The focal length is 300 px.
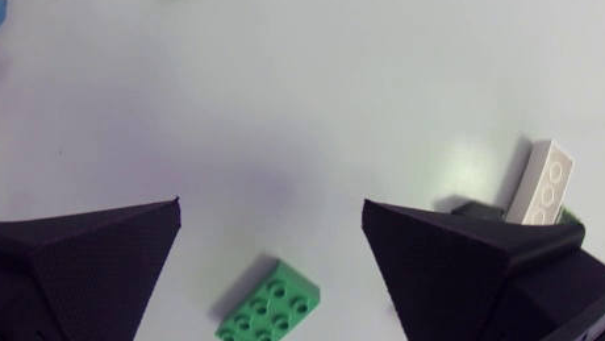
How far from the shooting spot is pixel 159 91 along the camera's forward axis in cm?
17.1

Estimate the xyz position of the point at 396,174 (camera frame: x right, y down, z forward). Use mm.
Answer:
(55, 3, 169)

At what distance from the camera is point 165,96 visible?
171 millimetres

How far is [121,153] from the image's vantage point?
0.175 m

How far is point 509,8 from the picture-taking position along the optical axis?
15.6 cm

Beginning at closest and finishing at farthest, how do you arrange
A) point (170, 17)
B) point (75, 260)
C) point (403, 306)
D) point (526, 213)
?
point (75, 260) < point (403, 306) < point (526, 213) < point (170, 17)

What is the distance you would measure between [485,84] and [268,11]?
0.147 m

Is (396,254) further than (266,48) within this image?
No

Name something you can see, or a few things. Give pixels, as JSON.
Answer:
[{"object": "black brick", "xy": [470, 211]}]

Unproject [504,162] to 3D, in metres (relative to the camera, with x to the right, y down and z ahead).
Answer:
(0.133, 0.000, 0.165)

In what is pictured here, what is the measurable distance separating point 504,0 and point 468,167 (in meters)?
0.127

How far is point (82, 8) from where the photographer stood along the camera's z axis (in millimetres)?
169

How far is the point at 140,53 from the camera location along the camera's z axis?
17.0 cm

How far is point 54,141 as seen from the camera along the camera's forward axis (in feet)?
0.582

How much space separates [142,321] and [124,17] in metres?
0.228

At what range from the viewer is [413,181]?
0.169 meters

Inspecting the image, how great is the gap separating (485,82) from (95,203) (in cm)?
28.0

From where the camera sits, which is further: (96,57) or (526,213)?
(96,57)
